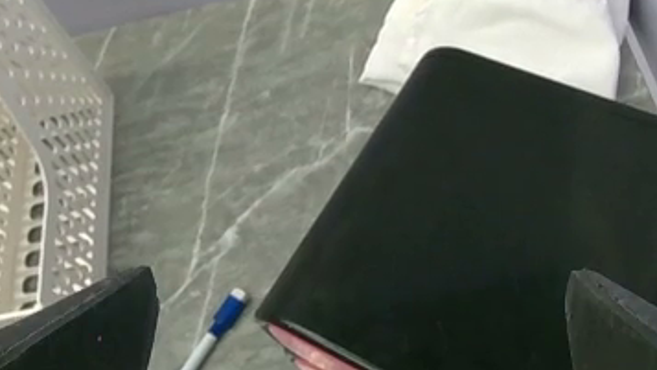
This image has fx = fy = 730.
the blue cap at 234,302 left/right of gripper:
Left.
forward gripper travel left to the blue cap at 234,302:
21.2 cm.
